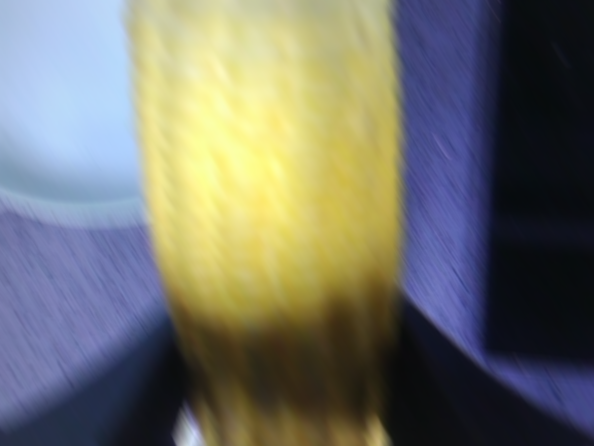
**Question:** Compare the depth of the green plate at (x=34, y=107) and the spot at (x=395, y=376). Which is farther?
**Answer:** The green plate at (x=34, y=107).

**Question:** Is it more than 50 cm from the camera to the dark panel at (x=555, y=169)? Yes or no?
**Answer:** No.

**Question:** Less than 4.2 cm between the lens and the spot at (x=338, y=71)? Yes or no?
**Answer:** No.

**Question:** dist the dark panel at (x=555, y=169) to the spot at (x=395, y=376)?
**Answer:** Approx. 19 cm.

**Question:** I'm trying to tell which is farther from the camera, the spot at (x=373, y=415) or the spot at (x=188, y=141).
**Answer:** The spot at (x=373, y=415).

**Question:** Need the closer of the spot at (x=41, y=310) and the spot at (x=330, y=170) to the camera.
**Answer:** The spot at (x=330, y=170).

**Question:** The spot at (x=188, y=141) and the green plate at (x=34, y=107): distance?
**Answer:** Approx. 21 cm.

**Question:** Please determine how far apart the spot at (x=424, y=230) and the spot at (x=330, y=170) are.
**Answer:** Approx. 18 cm.

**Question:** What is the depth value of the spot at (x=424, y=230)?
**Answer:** Approx. 25 cm.

